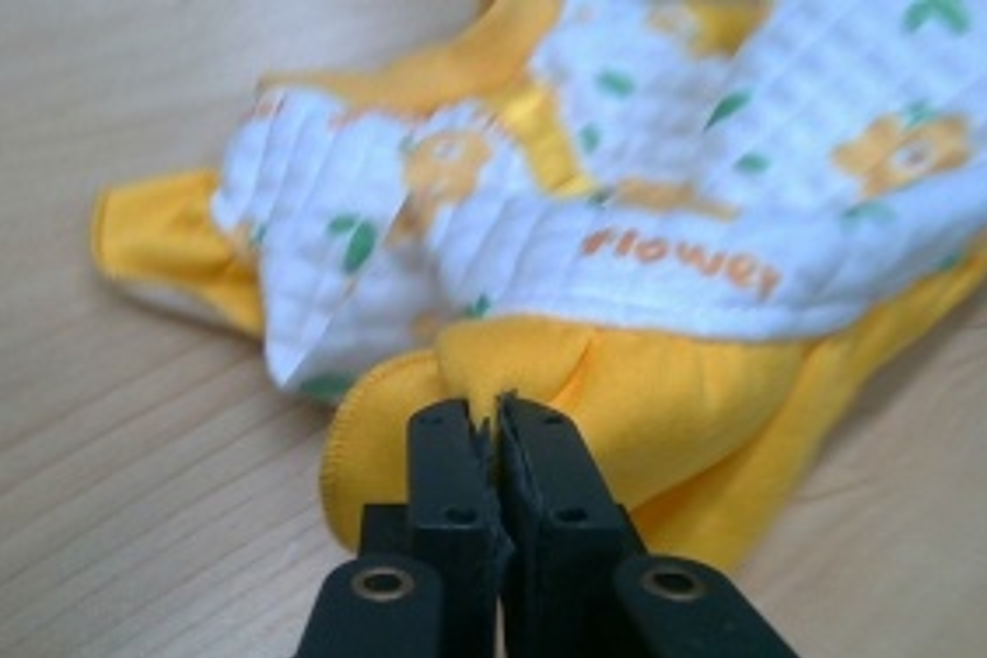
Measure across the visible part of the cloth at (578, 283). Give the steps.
True size ~ 21.9 cm
Edge pixels: (120, 283), (978, 283)
Size in the image = 978 - 120 = 858 px
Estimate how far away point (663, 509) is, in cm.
17.1
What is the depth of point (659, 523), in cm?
17.2
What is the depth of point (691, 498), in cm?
16.9
